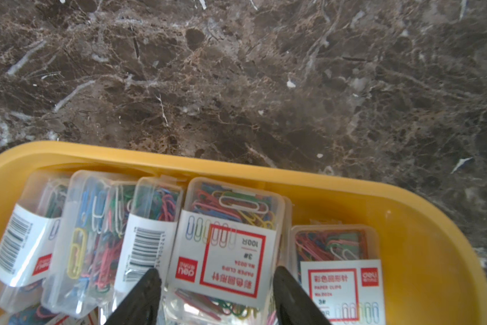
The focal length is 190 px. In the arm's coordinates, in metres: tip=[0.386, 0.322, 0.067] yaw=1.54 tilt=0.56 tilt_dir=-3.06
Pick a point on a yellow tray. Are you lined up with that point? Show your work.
Yellow tray: at (438, 295)
Going straight down, the gripper lands at: (218, 279)
Error right in the image ≈ 0.100 m
Error up in the image ≈ -0.003 m
Image right, in the arm's axes = (cos(yaw), sin(yaw)) = (cos(1.54), sin(1.54)) = (0.031, 1.000)
Image up, in the arm's axes = (-sin(yaw), cos(yaw)) = (-1.000, 0.031)
Move = error right · image right + error up · image up = 0.100 · (0.031, 1.000) + (-0.003) · (-1.000, 0.031) = (0.006, 0.100) m
Goal = tip + move = (0.386, 0.322) + (0.006, 0.100) = (0.392, 0.422) m
Distance to move = √(0.006² + 0.100²) = 0.100 m
Lined up (within 0.02 m)? 0.100 ≥ 0.02, so no
